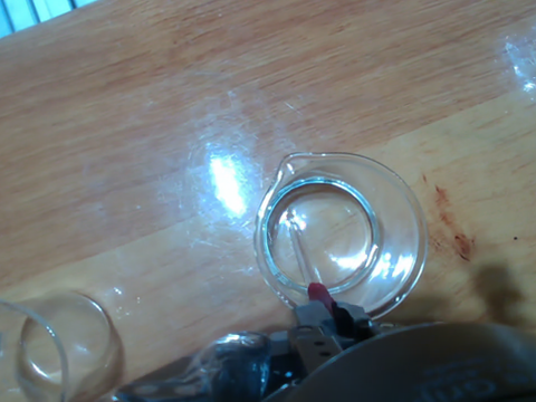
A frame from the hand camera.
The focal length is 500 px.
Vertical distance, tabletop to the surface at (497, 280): 0.0 inches
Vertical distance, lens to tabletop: 13.3 inches
